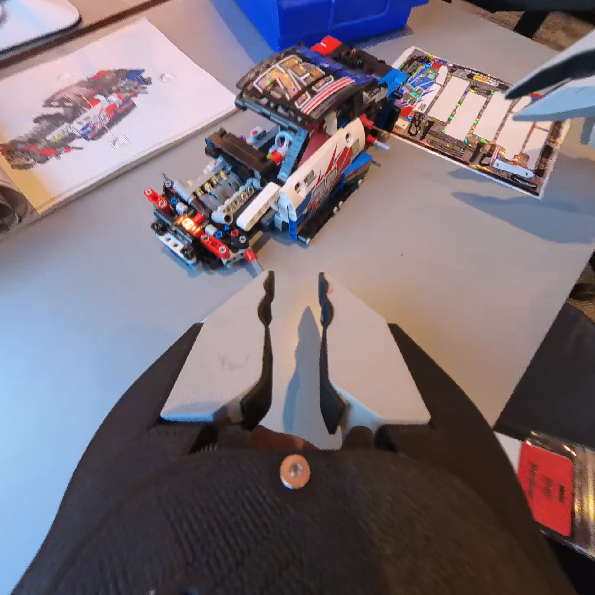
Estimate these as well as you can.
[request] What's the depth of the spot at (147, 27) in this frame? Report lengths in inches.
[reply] 12.0
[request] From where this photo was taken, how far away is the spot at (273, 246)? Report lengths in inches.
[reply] 8.3
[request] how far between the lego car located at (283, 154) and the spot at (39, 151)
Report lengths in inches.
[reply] 9.3
